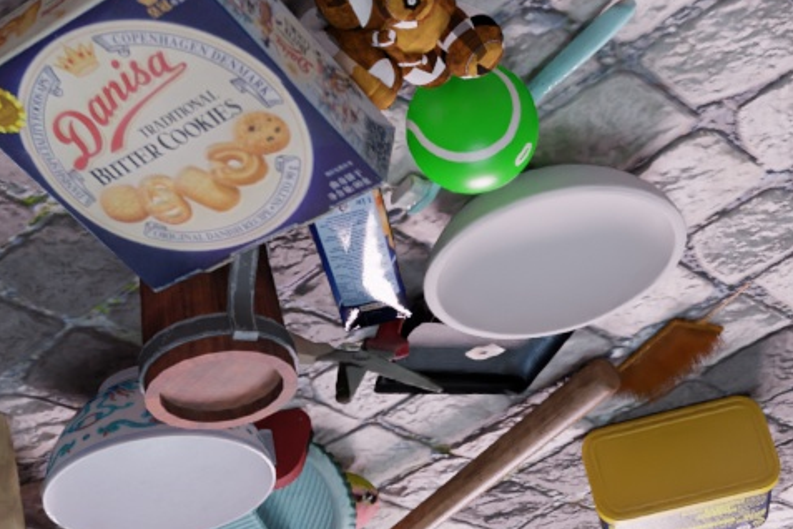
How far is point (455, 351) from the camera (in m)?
0.96
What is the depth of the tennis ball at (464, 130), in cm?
74.8
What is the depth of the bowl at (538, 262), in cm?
86.5
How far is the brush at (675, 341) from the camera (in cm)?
102.9
